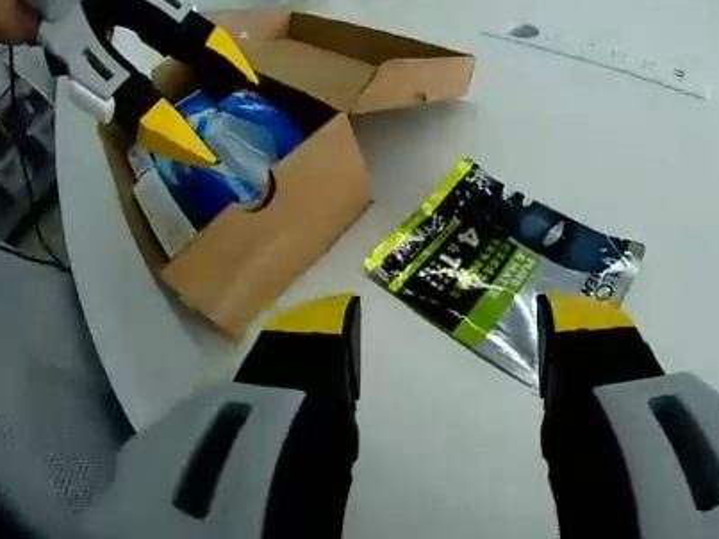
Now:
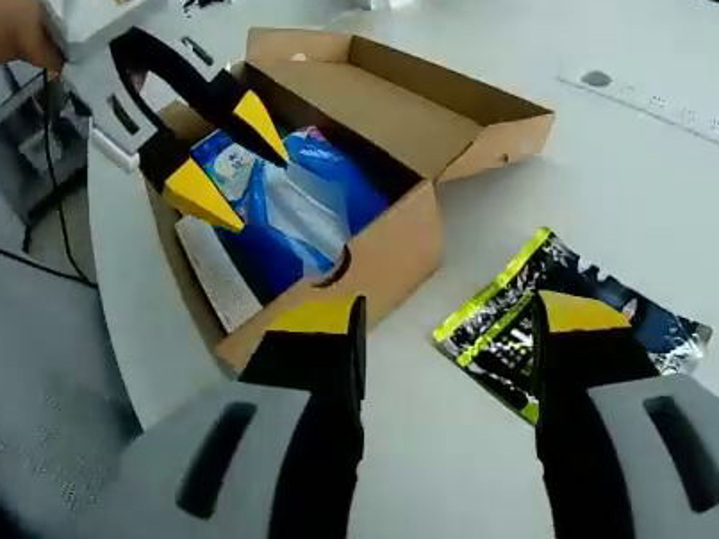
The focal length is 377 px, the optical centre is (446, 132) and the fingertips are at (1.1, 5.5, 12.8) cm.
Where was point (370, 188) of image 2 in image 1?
[295, 129]
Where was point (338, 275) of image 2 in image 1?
[265, 202]
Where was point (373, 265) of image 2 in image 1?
[300, 196]
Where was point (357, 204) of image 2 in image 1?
[283, 143]
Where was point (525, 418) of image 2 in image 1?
[459, 342]
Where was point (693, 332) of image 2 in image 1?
[625, 250]
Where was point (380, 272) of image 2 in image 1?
[308, 204]
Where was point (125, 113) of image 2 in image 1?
[100, 62]
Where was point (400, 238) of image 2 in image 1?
[322, 167]
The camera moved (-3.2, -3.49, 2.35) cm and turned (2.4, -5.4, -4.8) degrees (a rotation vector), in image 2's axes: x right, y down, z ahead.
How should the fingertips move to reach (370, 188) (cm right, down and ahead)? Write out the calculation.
Match in image 1: (295, 129)
Lens distortion: small
Corrected for the turn = (295, 129) rotated by (-2.4, 5.4, 4.8) degrees = (335, 134)
Parallax in y = 134 - 188 = -54 px
Pixels from centre = 134 - 132 = 2 px
Depth = (focal length · move down - pixels from centre · move ahead) / parallax = (377 · (-3.49) - 2 · 2.35) / (-54) = (-1315.73 - 4.7) / (-54) = -1320.43 / (-54) = 24.5 cm
Right of the camera = (x - centre x) · depth / focal length = (370 - 446) · 24.5 / 377 = -4.9 cm
Down from the camera = (y - centre y) · depth / focal length = (188 - 132) · 24.5 / 377 = 3.6 cm
From the fingertips = (right, down, depth) - fingertips = (-4.9, 3.6, 24.5) - (1.1, 5.5, 12.8) = (-6.0, -1.9, 11.7) cm
Between the fingers? no
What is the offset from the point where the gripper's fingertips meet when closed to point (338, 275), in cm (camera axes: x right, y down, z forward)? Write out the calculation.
Match in image 1: (265, 202)
Lens distortion: too large to triangulate
Estimated depth ≈ 18.2 cm
Right of the camera ≈ -5.7 cm
Down from the camera ≈ 7.5 cm
From the fingertips = (right, down, depth) - fingertips = (-5.7, 7.5, 18.2) - (1.1, 5.5, 12.8) = (-6.8, 2.0, 5.4) cm
Between the fingers? no
